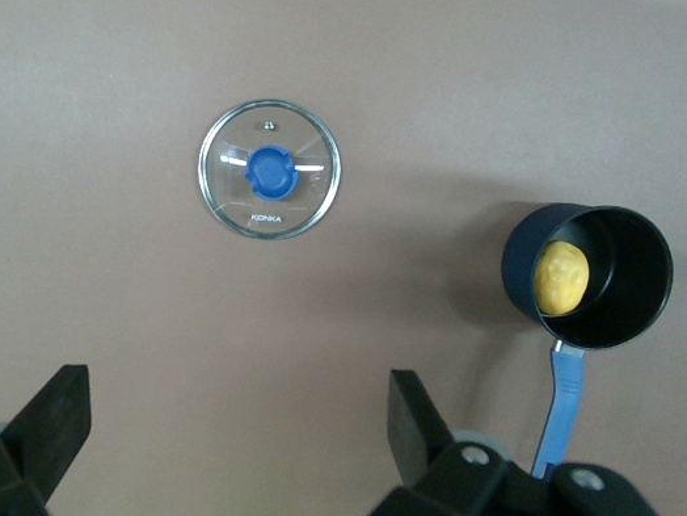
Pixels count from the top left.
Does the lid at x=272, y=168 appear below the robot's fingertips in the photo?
No.
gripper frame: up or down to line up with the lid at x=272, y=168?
Up.
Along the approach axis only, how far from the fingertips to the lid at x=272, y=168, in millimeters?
~413 millimeters.
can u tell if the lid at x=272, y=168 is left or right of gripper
Right.
